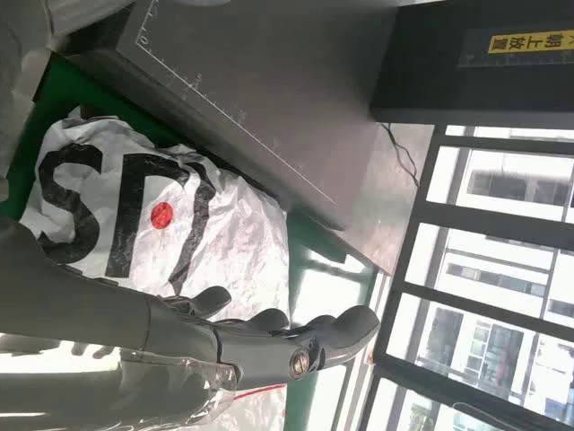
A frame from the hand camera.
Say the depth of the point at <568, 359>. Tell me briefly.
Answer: 255.5 centimeters, roughly.
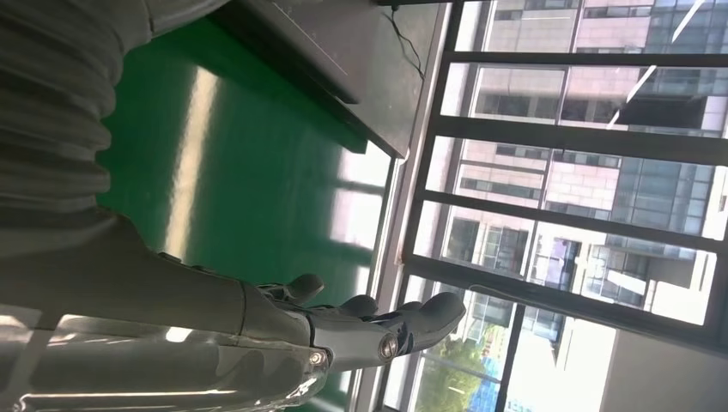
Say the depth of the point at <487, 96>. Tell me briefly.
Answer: 337.3 centimeters, roughly.
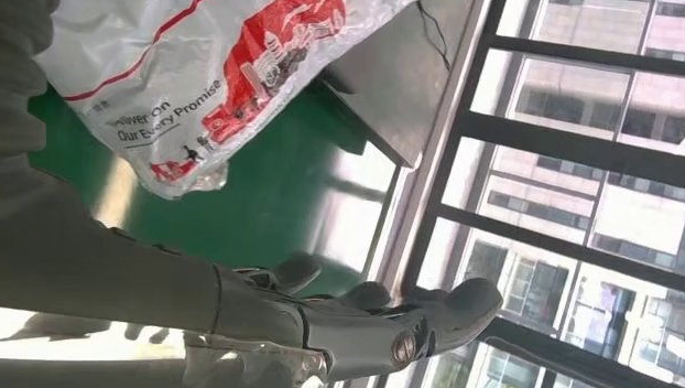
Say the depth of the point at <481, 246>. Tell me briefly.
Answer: 319.4 centimeters, roughly.
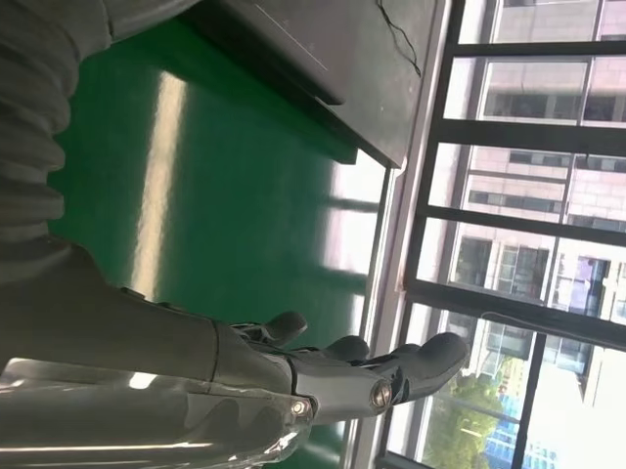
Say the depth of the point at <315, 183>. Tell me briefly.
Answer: 66.5 centimeters, roughly.
